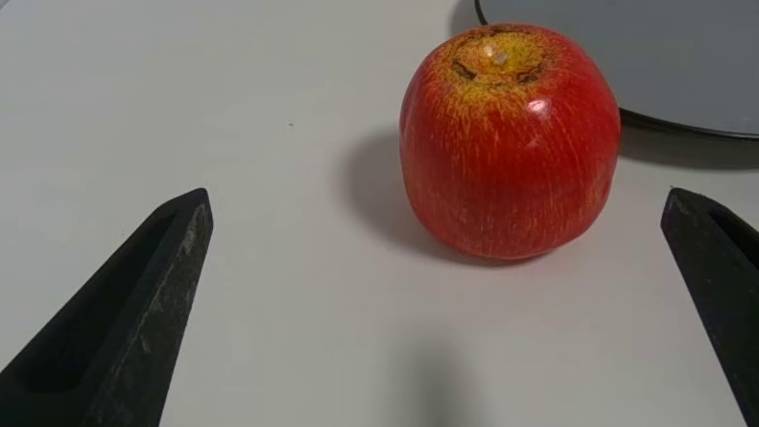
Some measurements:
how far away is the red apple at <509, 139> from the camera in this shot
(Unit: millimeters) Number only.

187

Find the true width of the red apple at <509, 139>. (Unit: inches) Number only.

2.8

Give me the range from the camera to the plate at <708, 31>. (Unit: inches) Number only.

13.2

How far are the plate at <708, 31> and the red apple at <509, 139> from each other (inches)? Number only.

8.6

